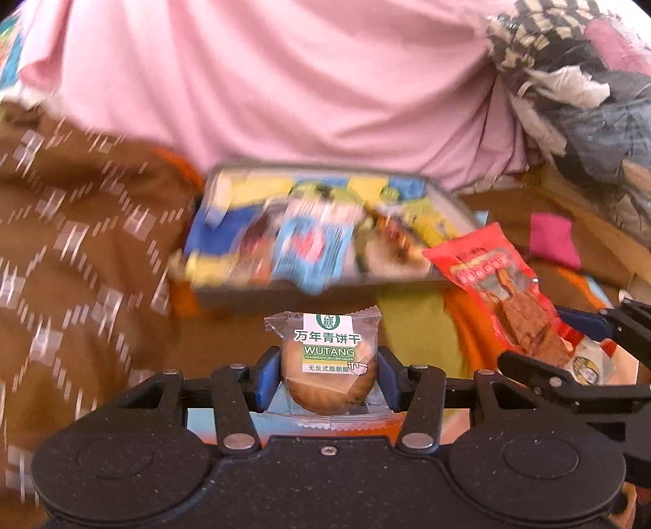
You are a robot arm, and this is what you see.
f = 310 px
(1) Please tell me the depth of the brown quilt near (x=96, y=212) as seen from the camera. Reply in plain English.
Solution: The brown quilt sits 208 millimetres from the camera.
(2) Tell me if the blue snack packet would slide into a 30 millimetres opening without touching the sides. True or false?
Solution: False.
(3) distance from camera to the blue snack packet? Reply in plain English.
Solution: From the lens, the blue snack packet is about 258 millimetres away.
